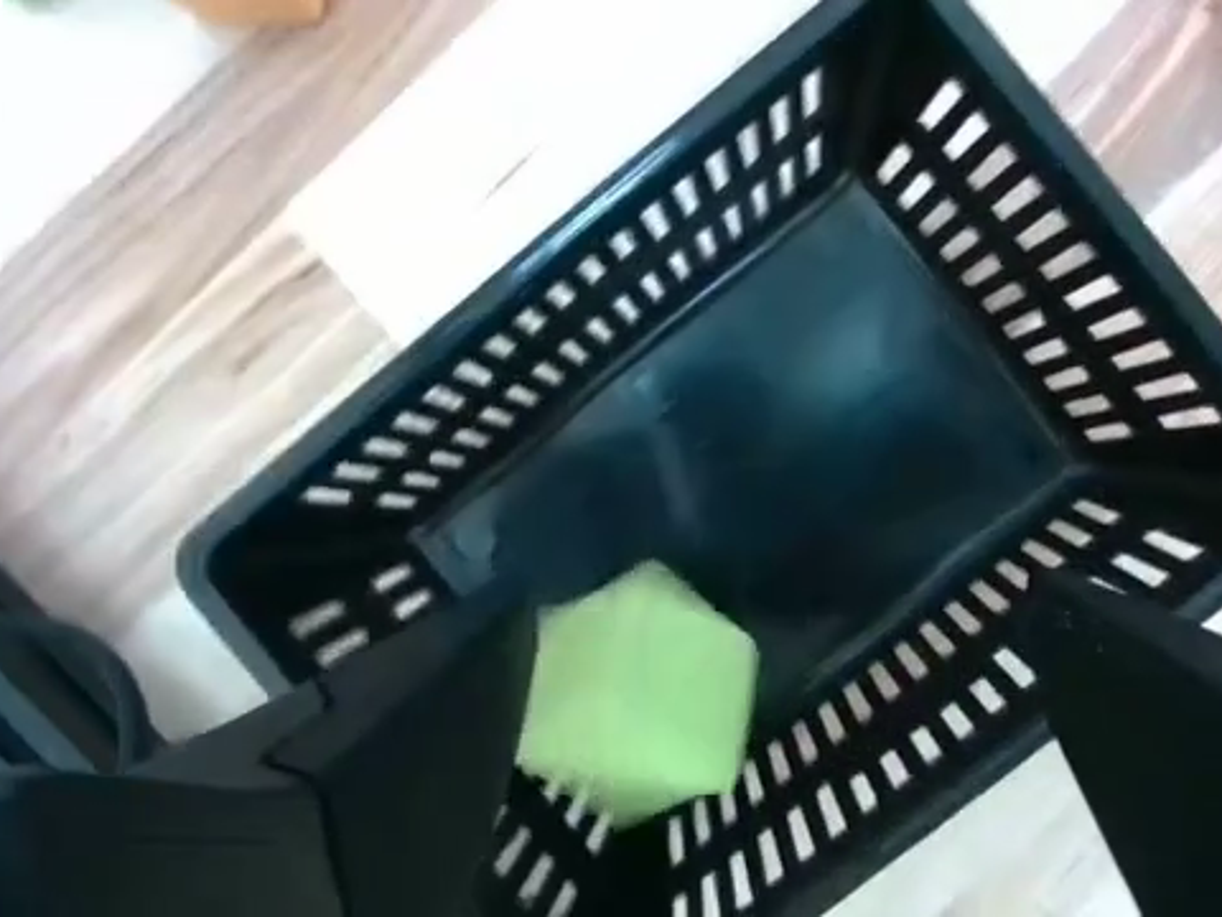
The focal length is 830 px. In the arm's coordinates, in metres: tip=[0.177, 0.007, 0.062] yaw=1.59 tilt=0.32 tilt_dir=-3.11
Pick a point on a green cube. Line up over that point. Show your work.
Green cube: pixel (640, 689)
Going straight down, the gripper lands at: (752, 545)
Error right in the image ≈ -0.021 m
Error up in the image ≈ -0.020 m
Image right, in the arm's axes = (cos(yaw), sin(yaw)) = (cos(1.59), sin(1.59)) = (-0.019, 1.000)
Image up, in the arm's axes = (-sin(yaw), cos(yaw)) = (-1.000, -0.019)
Move = error right * image right + error up * image up = -0.021 * (-0.019, 1.000) + (-0.020) * (-1.000, -0.019) = (0.020, -0.021) m
New position = tip + move = (0.177, 0.007) + (0.020, -0.021) = (0.197, -0.014) m
Length of the move = sqrt(0.020^2 + (-0.021)^2) = 0.029 m
Lined up before the move (within 0.02 m)? 0.029 >= 0.02, so no
